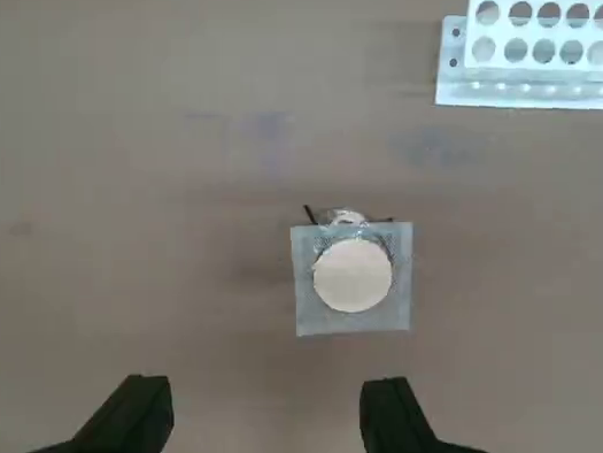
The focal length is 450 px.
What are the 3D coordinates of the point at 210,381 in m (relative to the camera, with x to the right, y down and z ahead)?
(-0.134, 0.228, 0.645)

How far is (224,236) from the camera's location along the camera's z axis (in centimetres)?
59.7

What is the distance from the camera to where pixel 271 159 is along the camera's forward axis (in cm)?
57.4

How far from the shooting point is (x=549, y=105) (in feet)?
1.81

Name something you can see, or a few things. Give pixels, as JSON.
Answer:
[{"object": "net", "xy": [314, 308]}]

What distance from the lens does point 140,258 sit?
1.979 feet

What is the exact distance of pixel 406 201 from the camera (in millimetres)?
586

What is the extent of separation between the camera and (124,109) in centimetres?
56.2

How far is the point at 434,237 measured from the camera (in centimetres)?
59.6

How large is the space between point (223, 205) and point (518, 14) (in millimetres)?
393

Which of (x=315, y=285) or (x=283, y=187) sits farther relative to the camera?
(x=283, y=187)

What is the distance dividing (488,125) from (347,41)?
20.5cm

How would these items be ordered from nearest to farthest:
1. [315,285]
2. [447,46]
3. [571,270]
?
[315,285] → [447,46] → [571,270]

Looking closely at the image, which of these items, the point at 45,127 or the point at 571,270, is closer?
the point at 45,127

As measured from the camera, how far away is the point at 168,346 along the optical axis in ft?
2.08

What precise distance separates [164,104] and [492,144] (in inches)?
16.40

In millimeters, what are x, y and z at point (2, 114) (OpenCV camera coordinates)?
(-379, -142, 563)

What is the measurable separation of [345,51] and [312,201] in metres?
0.19
